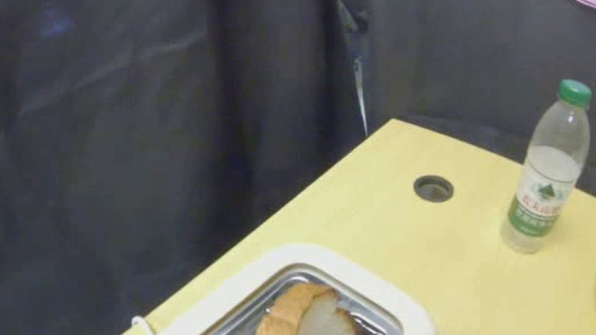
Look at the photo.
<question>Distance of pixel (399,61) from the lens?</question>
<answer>Close to 621 mm.</answer>
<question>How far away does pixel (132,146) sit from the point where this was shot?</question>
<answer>It's roughly 497 mm from the lens.</answer>
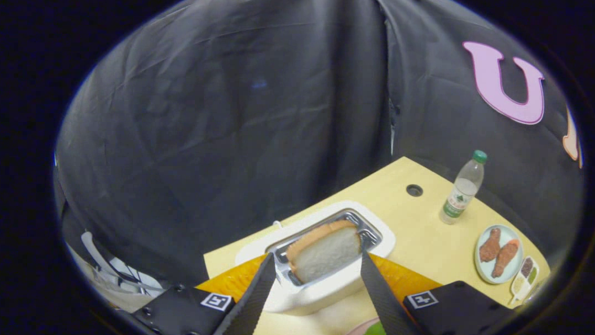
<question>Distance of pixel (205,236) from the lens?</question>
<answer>Close to 610 mm.</answer>
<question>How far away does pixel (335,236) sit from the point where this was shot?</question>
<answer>It's roughly 160 mm from the lens.</answer>
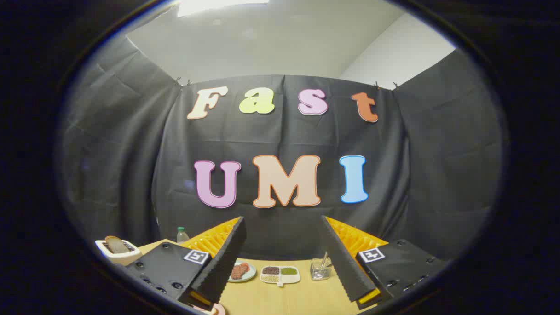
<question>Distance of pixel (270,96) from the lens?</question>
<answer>Close to 837 mm.</answer>
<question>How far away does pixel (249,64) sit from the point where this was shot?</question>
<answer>It's roughly 1908 mm from the lens.</answer>
